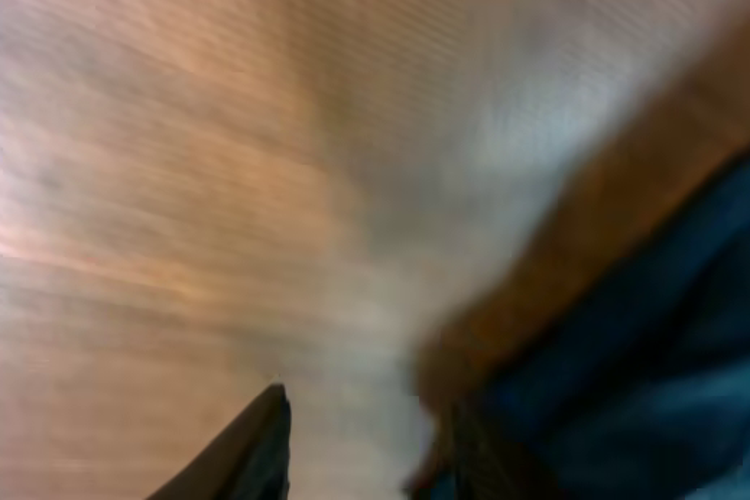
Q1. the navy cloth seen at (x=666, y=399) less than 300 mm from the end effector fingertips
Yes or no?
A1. Yes.

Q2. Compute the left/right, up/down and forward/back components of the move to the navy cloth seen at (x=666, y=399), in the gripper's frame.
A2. Right: 110 mm, down: 58 mm and forward: 60 mm.

